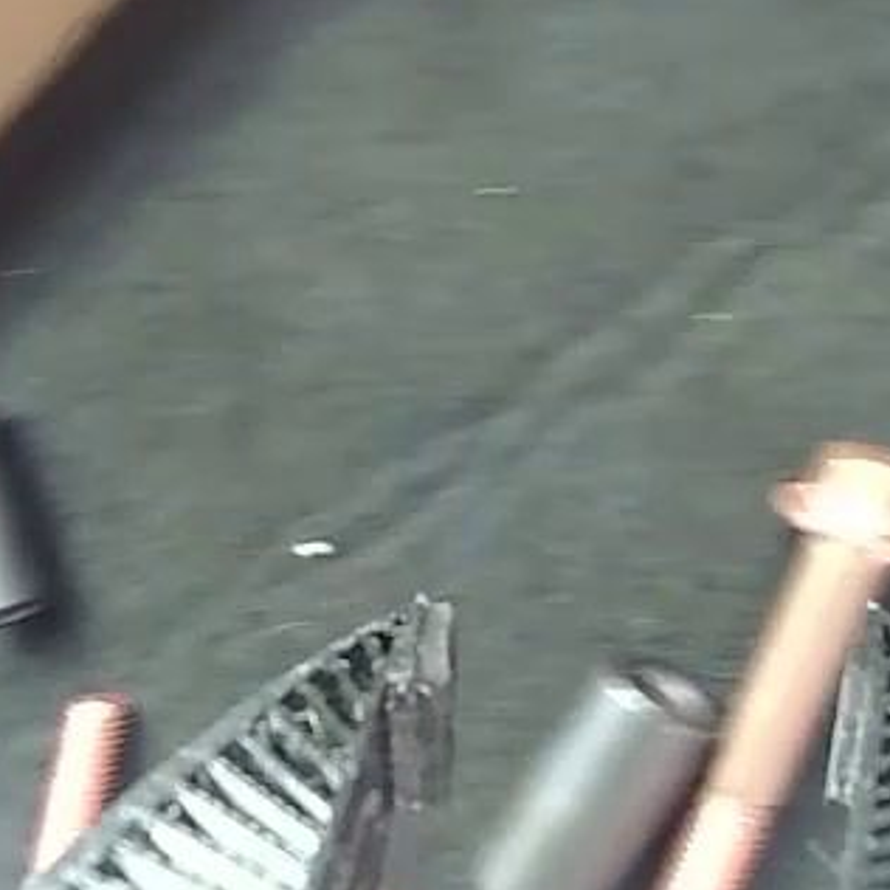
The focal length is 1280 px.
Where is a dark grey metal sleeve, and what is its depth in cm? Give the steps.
Position in the image: (590, 798)
Edge pixels: (535, 756), (656, 838)
Apparent span = √((656 - 535)² + (838 - 756)²) = 146 px
Physical span ≈ 2.0 cm
Distance = focal length × physical span / apparent span = 1280 × 2.0 / 146 = 17.5 cm
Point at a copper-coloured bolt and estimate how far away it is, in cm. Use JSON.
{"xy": [790, 708], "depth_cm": 16.4}
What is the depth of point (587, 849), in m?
0.18
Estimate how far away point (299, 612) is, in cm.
20.5
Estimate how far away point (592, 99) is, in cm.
18.5
